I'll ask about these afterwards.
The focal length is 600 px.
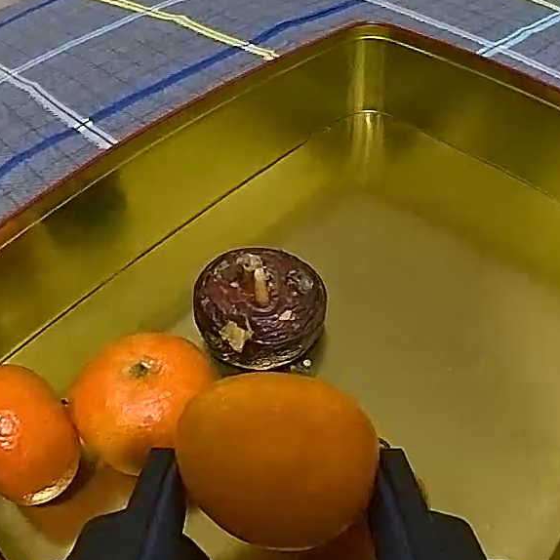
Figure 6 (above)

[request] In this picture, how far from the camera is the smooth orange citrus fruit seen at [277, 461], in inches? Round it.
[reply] The camera is separated from the smooth orange citrus fruit seen at [277, 461] by 4 inches.
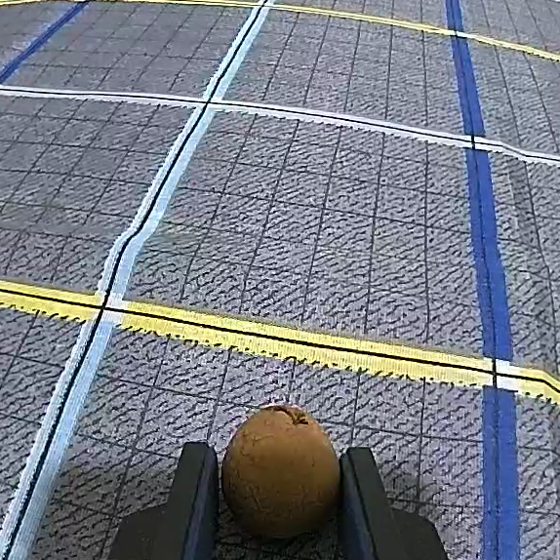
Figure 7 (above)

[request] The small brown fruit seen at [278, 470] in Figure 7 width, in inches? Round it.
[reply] To fit around the small brown fruit seen at [278, 470] in Figure 7, the fingers should spread 1 inch.
